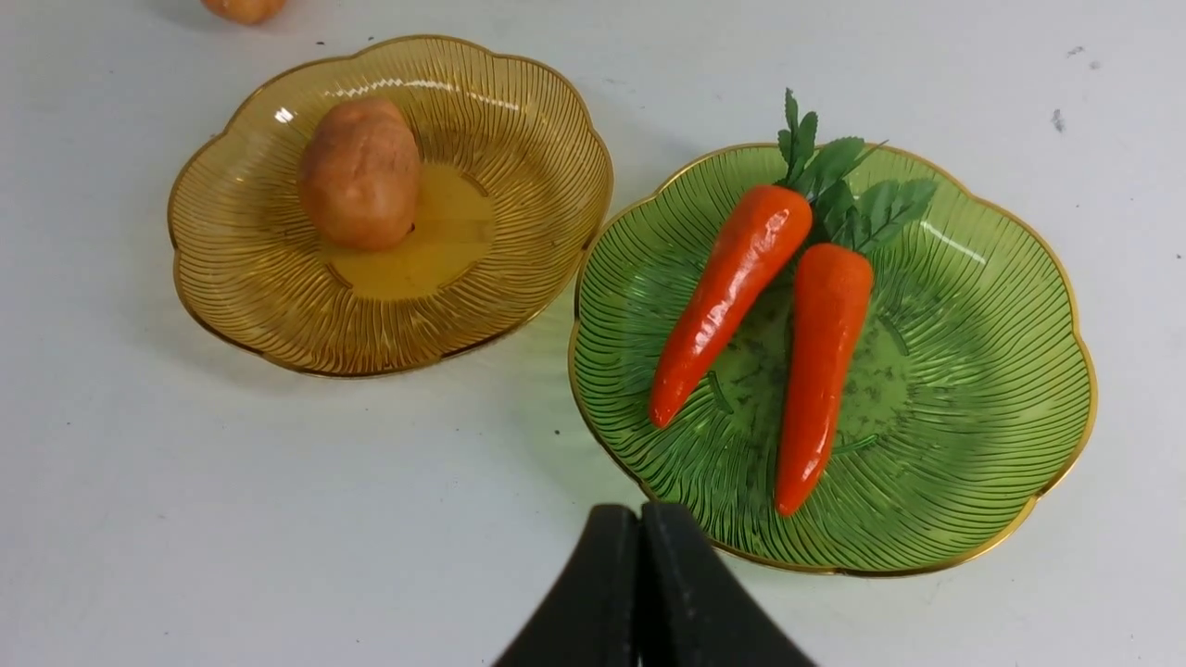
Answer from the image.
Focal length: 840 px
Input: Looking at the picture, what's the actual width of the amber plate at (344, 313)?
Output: 256 mm
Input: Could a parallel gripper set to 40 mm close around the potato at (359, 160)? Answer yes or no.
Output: no
